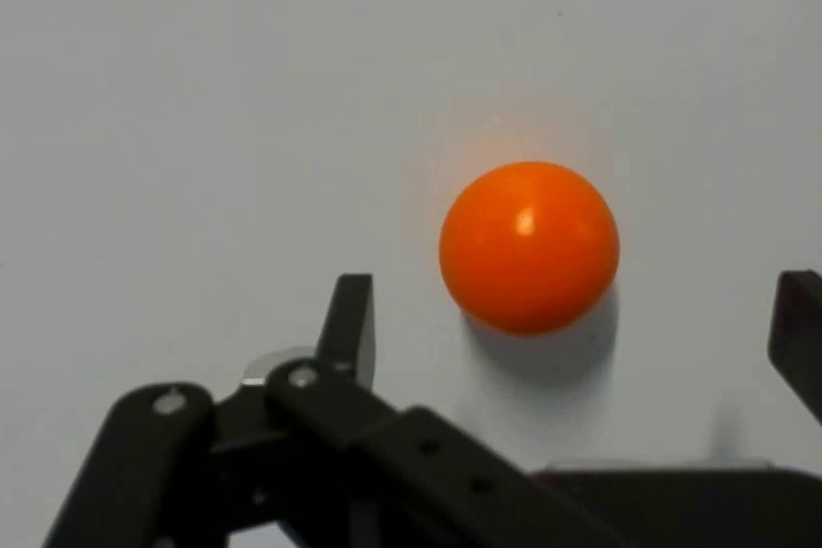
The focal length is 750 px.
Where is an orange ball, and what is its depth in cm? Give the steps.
Position in the image: (531, 235)
Opposite edges: (439, 248), (619, 248)
Span in pixels = 619 - 439 = 180 px
True span ≈ 4.9 cm
Distance = focal length × true span / span in pixels = 750 × 4.9 / 180 = 20.4 cm
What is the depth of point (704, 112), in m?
0.224
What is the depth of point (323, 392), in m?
0.110
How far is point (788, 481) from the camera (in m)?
0.093
